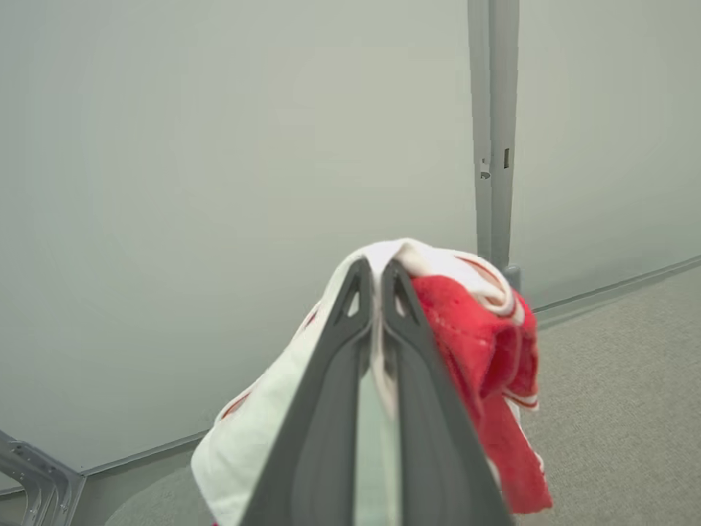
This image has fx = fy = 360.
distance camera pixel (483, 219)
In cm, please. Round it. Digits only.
62

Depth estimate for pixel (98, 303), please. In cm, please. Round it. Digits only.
55

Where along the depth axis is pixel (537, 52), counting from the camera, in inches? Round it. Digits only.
19

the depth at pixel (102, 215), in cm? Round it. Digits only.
48

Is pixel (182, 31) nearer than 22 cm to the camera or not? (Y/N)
N

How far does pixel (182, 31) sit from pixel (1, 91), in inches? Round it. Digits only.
8

